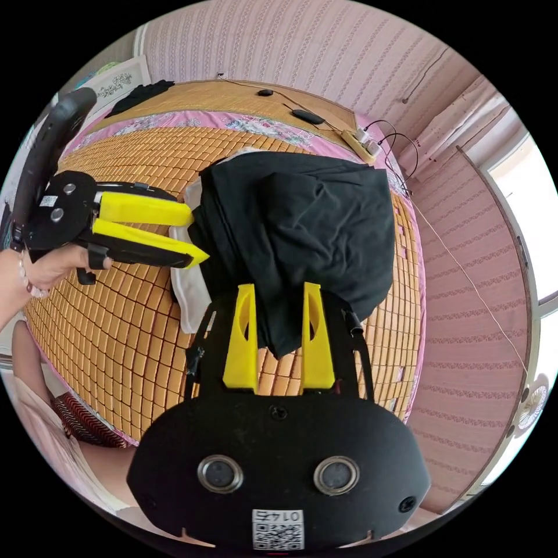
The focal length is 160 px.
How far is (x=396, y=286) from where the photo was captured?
32.0 centimetres

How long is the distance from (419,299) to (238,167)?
476 mm

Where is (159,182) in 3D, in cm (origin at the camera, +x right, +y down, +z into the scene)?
(-27.3, -23.0, 26.8)

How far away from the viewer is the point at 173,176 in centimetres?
27.9

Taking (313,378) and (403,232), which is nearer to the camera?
(313,378)

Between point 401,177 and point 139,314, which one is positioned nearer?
point 139,314

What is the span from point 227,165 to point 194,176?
22.1cm

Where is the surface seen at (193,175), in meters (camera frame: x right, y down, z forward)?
(-0.192, -0.244, 0.288)

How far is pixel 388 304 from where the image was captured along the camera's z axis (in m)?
0.303

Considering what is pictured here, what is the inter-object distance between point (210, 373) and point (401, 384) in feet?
1.358

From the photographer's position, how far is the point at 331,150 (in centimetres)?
42.2

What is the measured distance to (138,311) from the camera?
0.203 m

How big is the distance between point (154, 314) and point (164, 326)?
0.026m

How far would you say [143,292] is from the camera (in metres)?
0.212

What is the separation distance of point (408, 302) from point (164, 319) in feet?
1.635

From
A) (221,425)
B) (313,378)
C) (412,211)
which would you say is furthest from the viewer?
(412,211)

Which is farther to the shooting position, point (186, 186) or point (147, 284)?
point (186, 186)

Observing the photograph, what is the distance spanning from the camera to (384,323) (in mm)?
292

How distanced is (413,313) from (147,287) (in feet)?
1.824

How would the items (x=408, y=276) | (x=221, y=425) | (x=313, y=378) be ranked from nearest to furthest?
1. (x=221, y=425)
2. (x=313, y=378)
3. (x=408, y=276)

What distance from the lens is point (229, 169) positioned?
14.7 centimetres

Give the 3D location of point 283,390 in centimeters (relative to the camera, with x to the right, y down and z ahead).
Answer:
(0.6, 16.5, 22.2)

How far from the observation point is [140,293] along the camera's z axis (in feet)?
0.690
